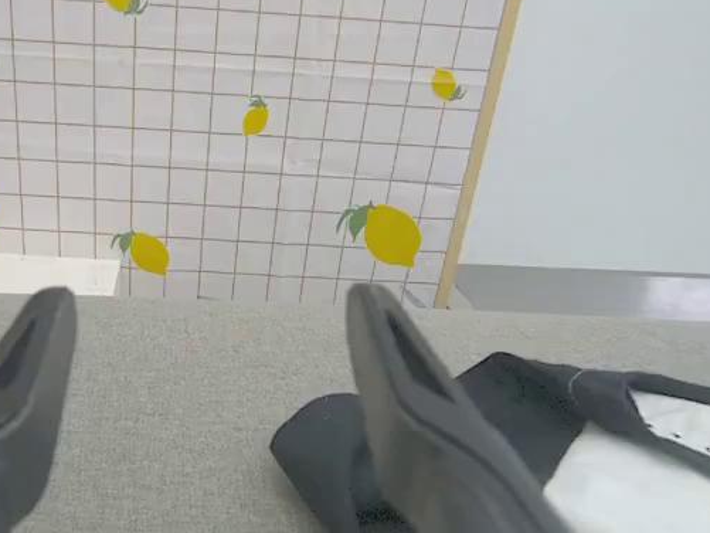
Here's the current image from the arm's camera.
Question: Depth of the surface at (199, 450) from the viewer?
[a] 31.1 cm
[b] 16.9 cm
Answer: [a]

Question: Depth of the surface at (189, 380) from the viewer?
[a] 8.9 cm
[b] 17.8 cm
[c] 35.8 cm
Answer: [c]

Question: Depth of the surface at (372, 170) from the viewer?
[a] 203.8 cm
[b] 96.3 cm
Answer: [b]

